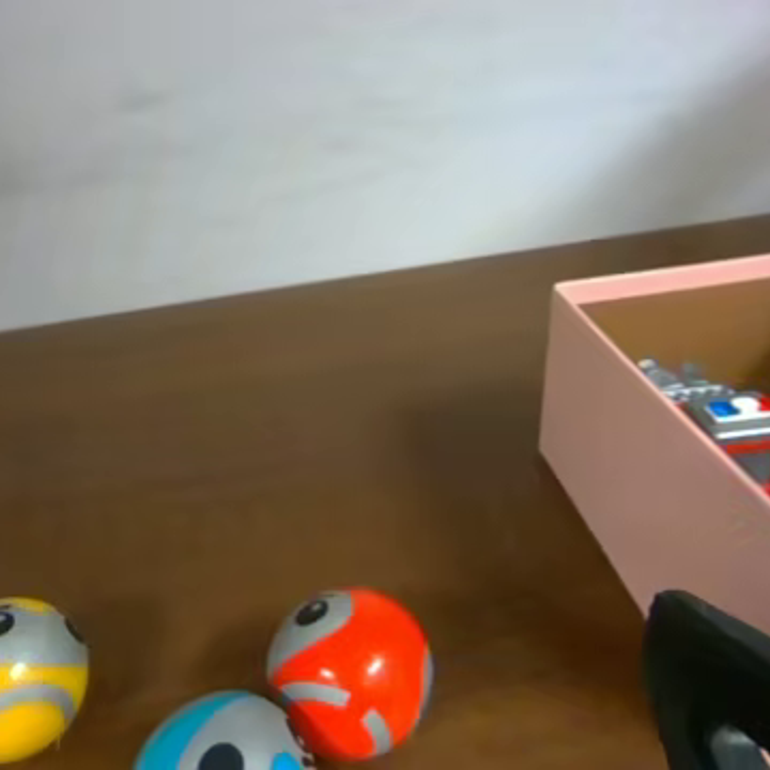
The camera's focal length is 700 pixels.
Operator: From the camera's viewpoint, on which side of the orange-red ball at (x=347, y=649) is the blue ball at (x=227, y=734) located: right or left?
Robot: left
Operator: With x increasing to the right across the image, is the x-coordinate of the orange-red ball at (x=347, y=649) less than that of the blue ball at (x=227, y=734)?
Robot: no
